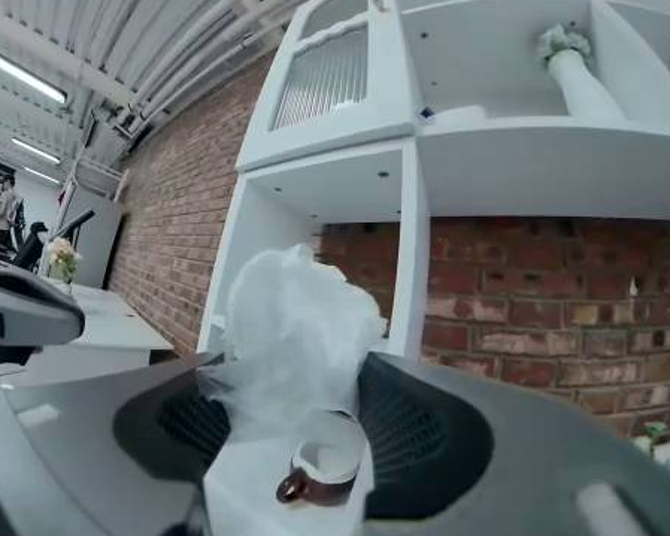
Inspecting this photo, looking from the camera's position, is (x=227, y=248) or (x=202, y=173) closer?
(x=227, y=248)

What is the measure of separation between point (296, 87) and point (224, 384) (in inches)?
17.93

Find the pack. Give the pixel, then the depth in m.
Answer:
(296, 327), 0.077 m

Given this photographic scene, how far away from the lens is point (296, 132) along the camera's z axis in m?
0.292

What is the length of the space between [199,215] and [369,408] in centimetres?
110.4

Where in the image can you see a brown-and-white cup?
[321, 468]

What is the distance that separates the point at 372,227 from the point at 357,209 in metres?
0.148

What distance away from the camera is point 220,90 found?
122.4cm

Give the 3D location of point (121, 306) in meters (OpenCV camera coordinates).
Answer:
(-1.286, 0.278, 1.029)

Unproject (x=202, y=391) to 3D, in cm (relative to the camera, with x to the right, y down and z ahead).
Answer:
(-4.4, 4.4, 6.5)

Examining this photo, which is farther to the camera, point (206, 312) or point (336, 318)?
point (206, 312)

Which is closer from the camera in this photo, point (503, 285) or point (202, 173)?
point (503, 285)

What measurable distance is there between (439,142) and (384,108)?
0.077 meters

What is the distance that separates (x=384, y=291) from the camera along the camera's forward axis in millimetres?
522

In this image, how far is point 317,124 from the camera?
0.906 feet

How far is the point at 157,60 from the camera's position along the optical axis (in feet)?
3.951

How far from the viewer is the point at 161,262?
3.347 feet

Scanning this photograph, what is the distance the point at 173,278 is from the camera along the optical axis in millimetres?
924

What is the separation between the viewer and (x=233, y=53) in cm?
99.1
